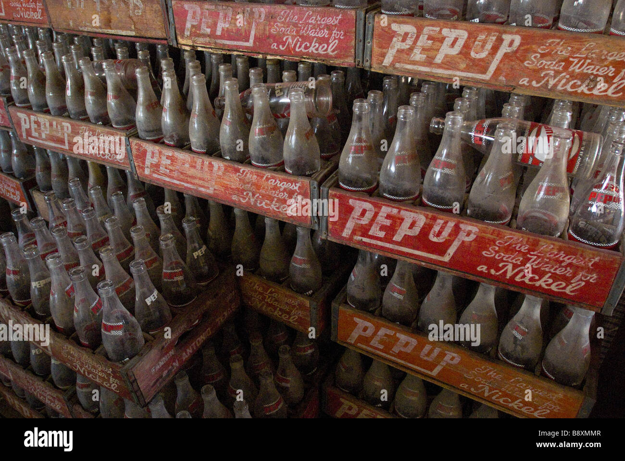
Measured across, the clear glass bottle at pixel [358, 153] comes to 5.9 centimetres.
The physical length of the wooden crate at pixel [459, 368] comes to roughly 48.0 centimetres.
The width of the empty soda bottle at pixel [547, 192] is 6.3 centimetres.
